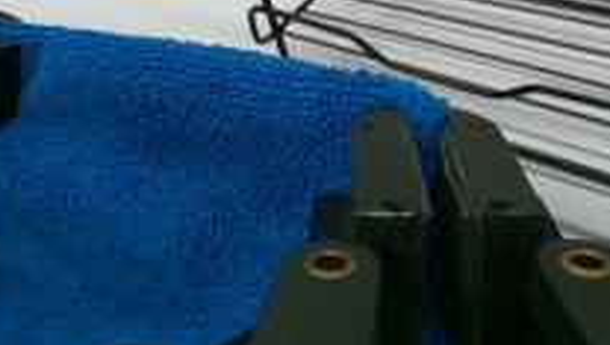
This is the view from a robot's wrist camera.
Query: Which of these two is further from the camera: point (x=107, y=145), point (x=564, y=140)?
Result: The more distant is point (x=564, y=140).
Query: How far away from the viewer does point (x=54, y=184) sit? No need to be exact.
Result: Maybe 17 cm.
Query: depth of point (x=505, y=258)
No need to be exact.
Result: That's 7 cm.
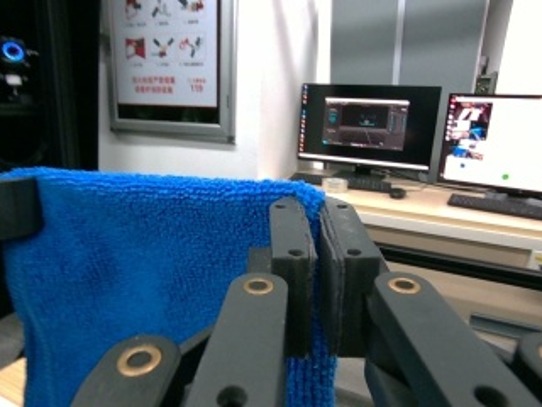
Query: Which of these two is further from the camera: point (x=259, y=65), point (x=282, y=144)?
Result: The more distant is point (x=282, y=144).
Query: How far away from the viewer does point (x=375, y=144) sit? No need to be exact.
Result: Maybe 164 cm.
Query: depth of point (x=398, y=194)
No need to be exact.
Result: That's 142 cm.
